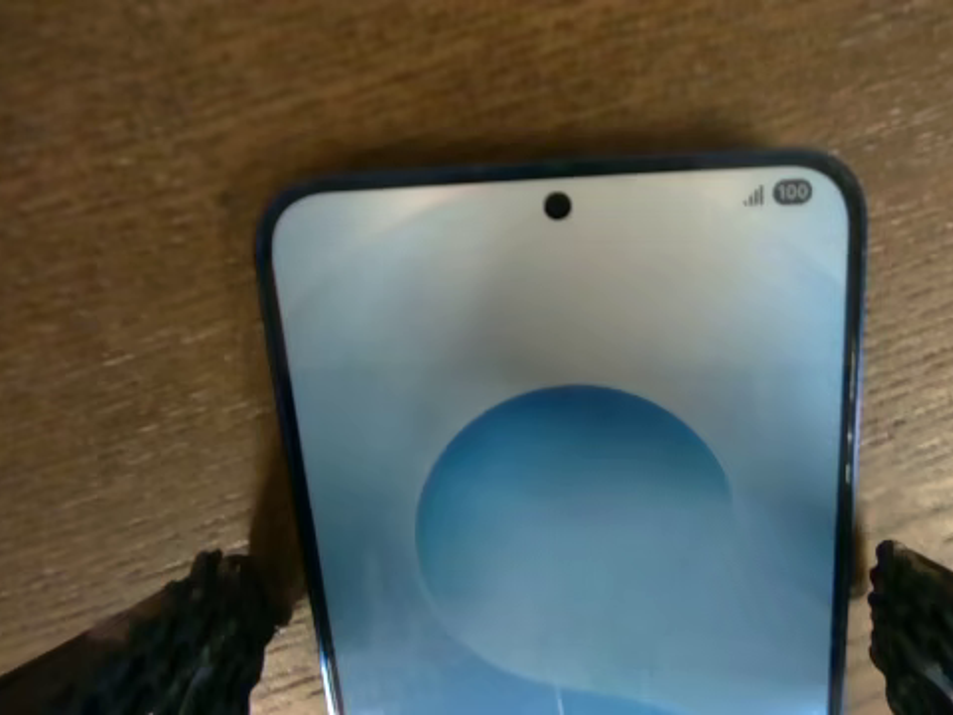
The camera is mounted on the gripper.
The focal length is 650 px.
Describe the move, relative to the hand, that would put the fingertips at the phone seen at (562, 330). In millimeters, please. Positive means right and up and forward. 0, 40, 3
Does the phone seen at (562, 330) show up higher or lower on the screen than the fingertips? higher
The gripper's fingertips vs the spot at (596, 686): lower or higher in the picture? higher
